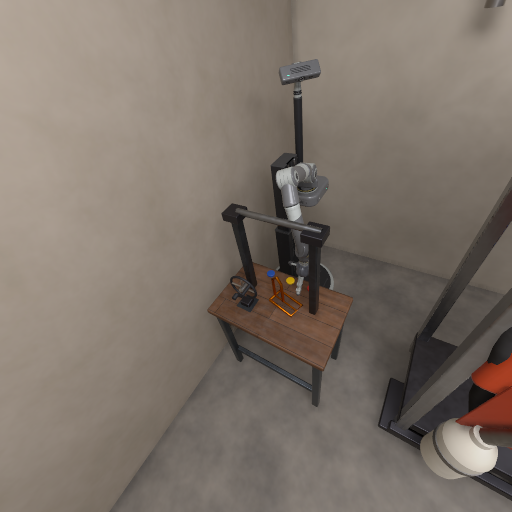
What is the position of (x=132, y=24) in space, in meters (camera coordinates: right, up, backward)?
(-0.472, 0.885, -0.965)

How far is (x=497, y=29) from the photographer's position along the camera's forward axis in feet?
4.429

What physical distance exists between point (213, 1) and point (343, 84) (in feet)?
3.543

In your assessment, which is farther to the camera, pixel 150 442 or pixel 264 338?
pixel 150 442

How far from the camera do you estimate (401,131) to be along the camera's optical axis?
1884 millimetres

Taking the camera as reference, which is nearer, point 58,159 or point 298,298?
point 58,159

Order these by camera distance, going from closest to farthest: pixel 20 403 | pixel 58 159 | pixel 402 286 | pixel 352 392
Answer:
1. pixel 58 159
2. pixel 20 403
3. pixel 352 392
4. pixel 402 286

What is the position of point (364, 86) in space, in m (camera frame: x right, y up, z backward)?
(0.783, 1.223, -1.822)

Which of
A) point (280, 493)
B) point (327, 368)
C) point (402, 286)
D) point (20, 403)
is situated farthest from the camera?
point (402, 286)

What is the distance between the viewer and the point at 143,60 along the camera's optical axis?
40.75 inches

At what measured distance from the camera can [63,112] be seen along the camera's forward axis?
2.839 feet

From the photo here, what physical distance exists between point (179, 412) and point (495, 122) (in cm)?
299.2

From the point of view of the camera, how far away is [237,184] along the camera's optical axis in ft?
5.921

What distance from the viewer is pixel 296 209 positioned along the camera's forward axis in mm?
1285

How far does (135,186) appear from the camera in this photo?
116.1 cm

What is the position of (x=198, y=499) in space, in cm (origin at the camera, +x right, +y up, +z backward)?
(-36.9, -156.4, -162.2)

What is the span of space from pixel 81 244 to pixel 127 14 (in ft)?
2.922

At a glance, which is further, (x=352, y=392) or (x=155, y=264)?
(x=352, y=392)

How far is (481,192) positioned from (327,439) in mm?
2101

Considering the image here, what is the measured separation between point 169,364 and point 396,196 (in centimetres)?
228.0

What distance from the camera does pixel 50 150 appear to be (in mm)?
865

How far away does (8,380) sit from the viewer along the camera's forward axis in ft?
3.131

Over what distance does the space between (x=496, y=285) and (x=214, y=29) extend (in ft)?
9.635
